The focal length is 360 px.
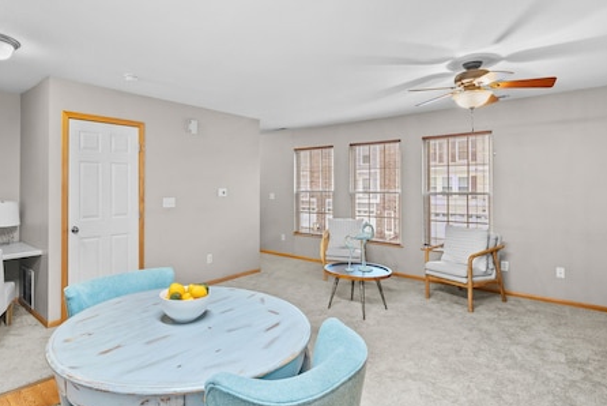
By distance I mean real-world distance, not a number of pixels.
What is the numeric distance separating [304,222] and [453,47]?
177 inches

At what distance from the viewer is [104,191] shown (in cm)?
364

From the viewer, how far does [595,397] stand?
8.89ft

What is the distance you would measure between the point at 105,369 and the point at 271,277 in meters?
4.35

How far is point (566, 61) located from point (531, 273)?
263 centimetres

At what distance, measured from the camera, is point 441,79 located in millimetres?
3809

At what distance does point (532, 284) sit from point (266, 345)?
4600 mm

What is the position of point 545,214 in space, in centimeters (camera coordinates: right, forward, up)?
(289, 483, -12)

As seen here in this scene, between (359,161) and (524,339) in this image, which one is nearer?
(524,339)

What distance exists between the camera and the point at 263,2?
82.2 inches

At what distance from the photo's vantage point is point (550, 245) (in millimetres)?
4819

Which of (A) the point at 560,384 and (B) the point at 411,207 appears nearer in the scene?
(A) the point at 560,384

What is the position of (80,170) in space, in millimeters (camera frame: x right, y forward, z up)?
(-2322, 3435, 333)

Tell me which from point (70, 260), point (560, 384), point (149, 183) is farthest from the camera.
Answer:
point (149, 183)

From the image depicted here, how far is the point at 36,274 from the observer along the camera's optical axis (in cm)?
346

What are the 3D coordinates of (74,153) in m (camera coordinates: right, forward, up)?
(-2.36, 3.36, 0.51)

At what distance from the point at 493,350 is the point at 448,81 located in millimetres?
2559

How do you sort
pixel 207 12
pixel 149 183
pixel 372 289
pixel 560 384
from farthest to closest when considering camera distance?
1. pixel 372 289
2. pixel 149 183
3. pixel 560 384
4. pixel 207 12

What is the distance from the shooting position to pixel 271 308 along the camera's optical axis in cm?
182

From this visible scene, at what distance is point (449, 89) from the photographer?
393cm

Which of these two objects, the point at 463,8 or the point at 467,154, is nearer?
the point at 463,8

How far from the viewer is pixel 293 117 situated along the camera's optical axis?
573cm

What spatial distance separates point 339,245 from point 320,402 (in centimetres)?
464
